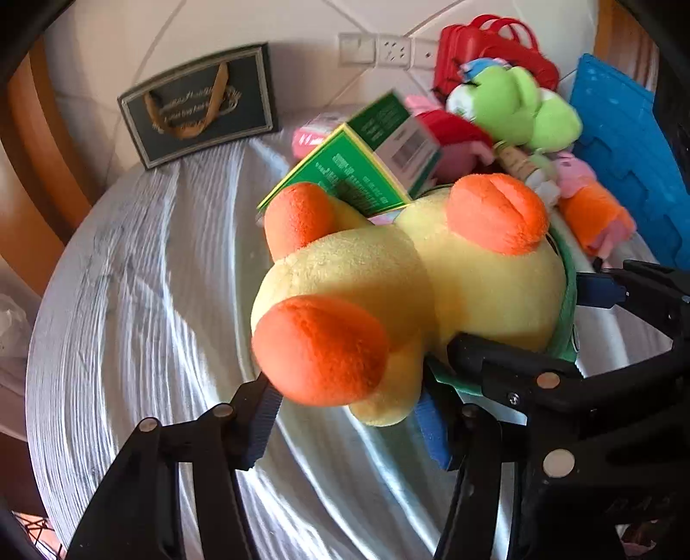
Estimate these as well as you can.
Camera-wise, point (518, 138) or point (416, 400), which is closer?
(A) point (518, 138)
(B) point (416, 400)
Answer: B
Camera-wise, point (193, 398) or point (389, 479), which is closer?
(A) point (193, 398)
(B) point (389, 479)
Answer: B
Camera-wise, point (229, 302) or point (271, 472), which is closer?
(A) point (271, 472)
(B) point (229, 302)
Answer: A
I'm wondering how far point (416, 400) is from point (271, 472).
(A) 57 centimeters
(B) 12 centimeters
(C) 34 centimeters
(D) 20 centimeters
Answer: B
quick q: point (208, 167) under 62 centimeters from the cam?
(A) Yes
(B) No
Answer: A
